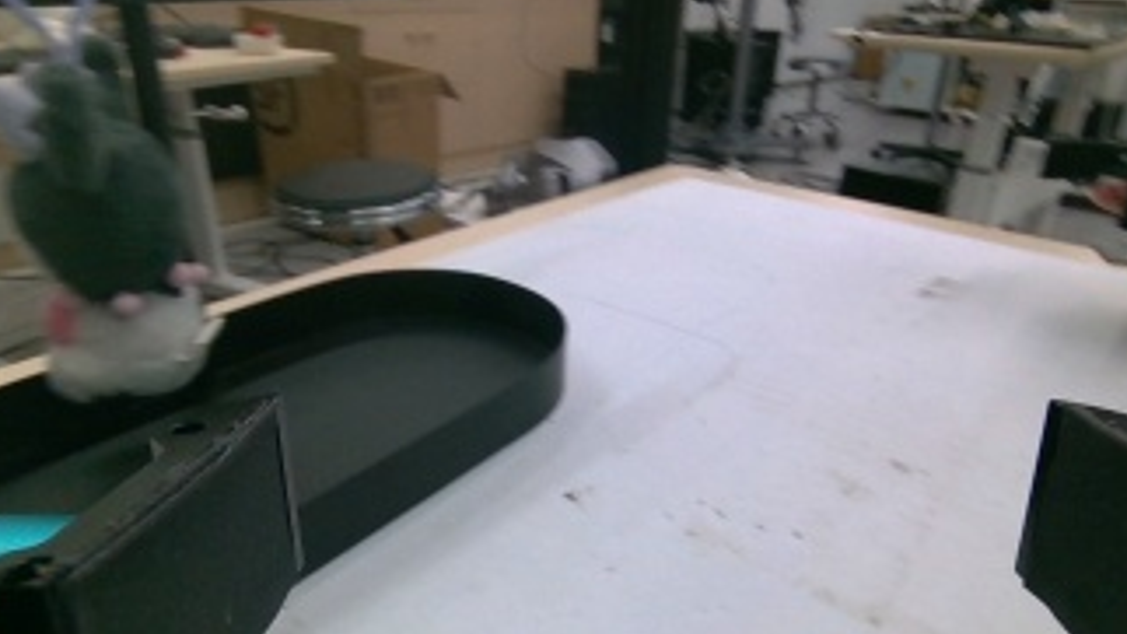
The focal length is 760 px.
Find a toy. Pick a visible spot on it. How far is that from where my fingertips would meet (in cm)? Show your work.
Where the fingertips would meet: at (651, 427), depth ≈ 11.2 cm
Toy: at (92, 180), depth ≈ 24.9 cm
Ahead = object depth - fingertip depth = 24.9 - 11.2 = 13.7 cm
Right of the fingertips ≈ -17.2 cm
Down from the fingertips ≈ -7.3 cm
Distance = √(ahead² + right² + down²) = √(13.7² + (-17.2)² + (-7.3)²) = 23.2 cm
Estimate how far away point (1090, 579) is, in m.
0.084
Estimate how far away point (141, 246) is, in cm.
26.8
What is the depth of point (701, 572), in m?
0.267
